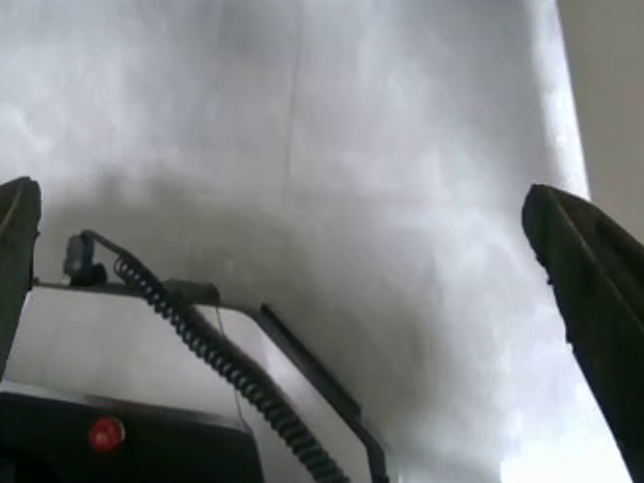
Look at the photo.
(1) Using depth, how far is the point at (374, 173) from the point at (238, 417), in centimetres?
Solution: 35.0
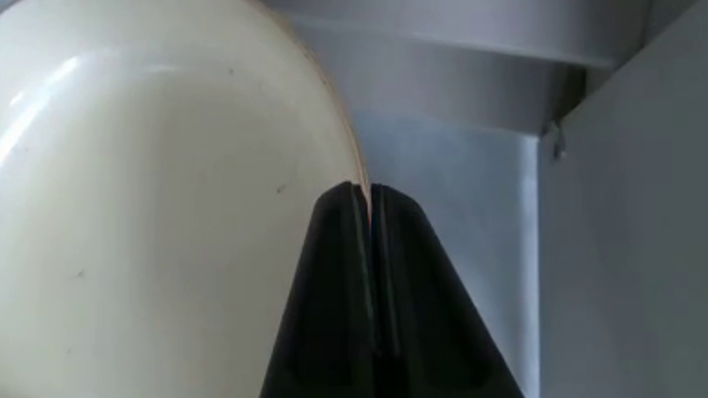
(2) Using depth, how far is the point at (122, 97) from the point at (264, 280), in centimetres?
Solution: 7.3
